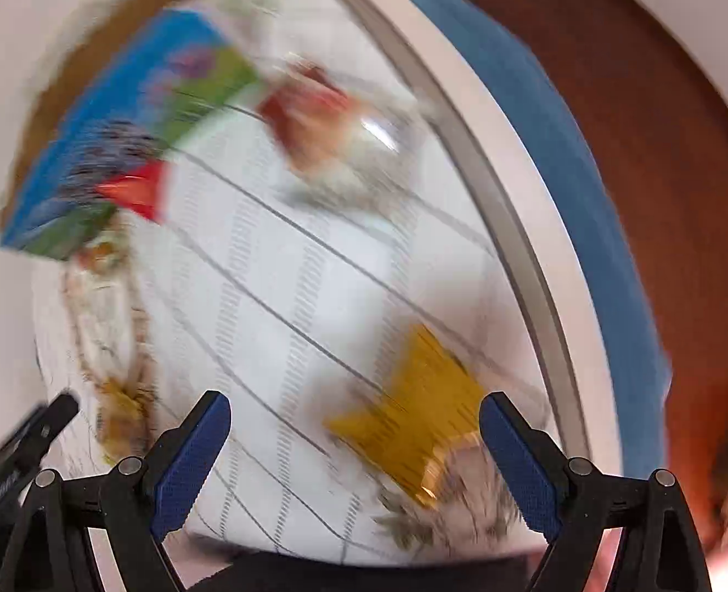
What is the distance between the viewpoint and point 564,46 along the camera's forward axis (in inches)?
31.05

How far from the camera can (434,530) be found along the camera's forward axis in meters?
0.20

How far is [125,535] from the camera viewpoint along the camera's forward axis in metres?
0.04

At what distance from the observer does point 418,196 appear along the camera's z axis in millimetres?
200

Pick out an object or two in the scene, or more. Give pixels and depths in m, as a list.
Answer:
- blue sheet (565, 148): 0.187 m
- gold packet (416, 412): 0.185 m

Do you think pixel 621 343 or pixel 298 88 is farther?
pixel 298 88

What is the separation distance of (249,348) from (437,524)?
188mm

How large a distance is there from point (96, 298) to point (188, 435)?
0.37 m

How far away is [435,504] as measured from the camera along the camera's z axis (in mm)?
196

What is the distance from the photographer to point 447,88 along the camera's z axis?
186 mm

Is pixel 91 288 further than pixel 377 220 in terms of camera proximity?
Yes

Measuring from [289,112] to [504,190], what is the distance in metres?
0.17

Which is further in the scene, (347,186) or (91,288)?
(91,288)

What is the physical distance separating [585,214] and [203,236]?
0.933 ft

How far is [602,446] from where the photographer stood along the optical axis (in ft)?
0.55

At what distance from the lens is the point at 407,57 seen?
7.57 inches

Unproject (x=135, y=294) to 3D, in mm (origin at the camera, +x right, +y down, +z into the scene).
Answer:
(-232, -3, 289)

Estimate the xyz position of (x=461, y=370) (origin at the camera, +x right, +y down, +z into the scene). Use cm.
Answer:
(5.6, 4.2, 18.6)
